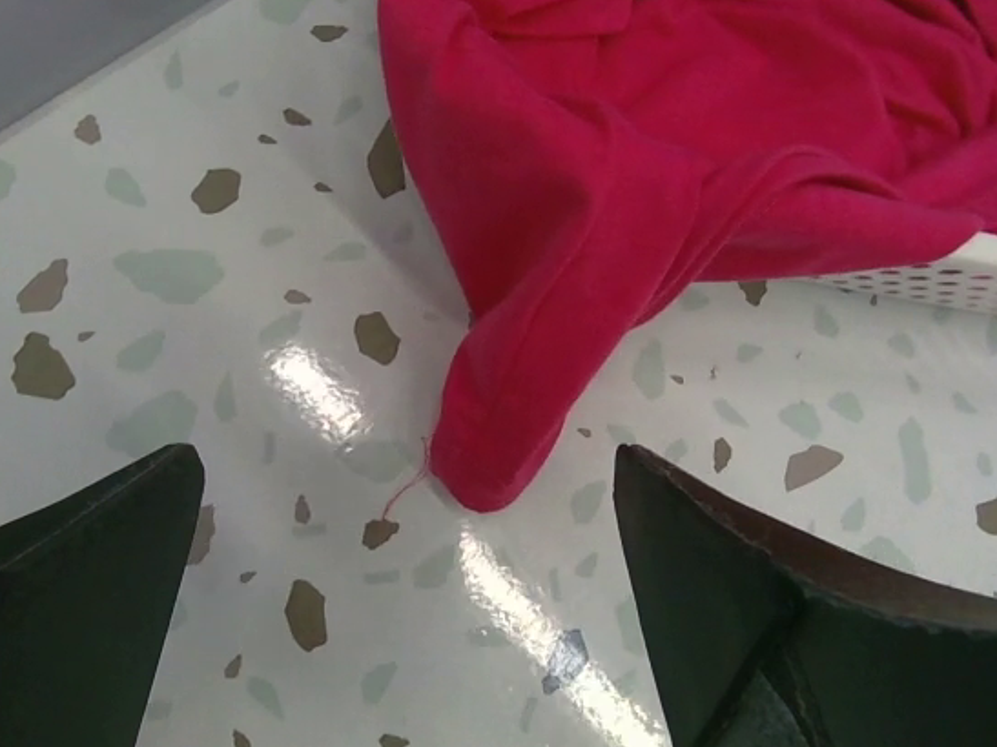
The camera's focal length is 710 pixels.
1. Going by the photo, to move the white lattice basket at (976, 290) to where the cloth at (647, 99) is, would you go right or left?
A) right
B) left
B) left
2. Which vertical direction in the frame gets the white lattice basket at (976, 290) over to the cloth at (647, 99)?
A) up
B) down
A) up
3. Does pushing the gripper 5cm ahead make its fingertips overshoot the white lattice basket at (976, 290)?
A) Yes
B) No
B) No
